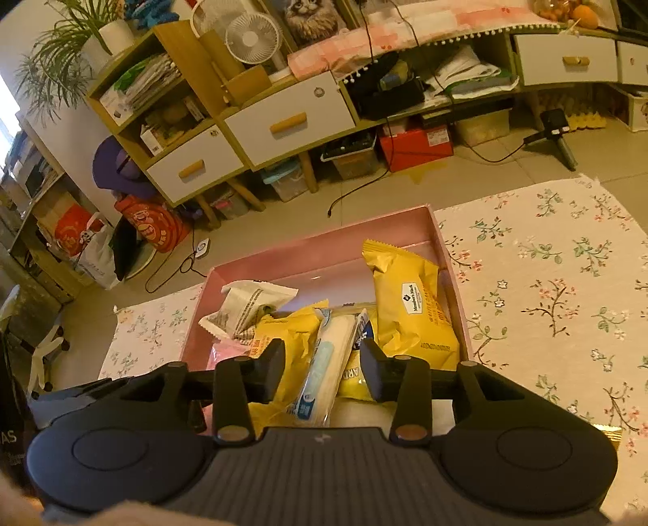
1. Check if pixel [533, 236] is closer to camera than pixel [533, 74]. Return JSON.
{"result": true}
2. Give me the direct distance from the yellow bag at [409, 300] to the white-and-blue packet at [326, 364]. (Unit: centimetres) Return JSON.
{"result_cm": 7}
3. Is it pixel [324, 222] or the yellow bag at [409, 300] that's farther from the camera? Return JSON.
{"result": "pixel [324, 222]"}
